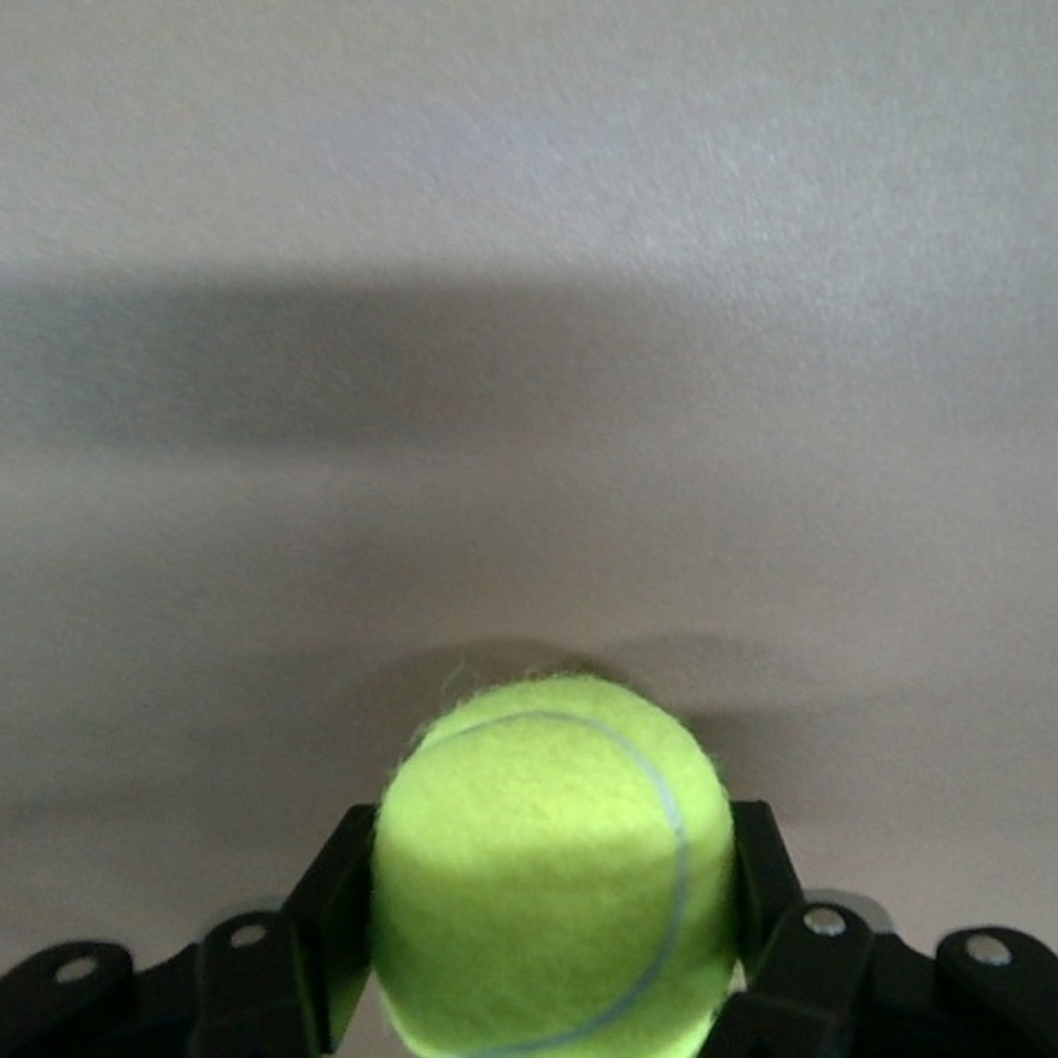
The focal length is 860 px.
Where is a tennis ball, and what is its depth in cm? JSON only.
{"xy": [554, 854], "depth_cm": 12.2}
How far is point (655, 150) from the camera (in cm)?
14.5
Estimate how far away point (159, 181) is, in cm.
14.1
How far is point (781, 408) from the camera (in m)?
0.158
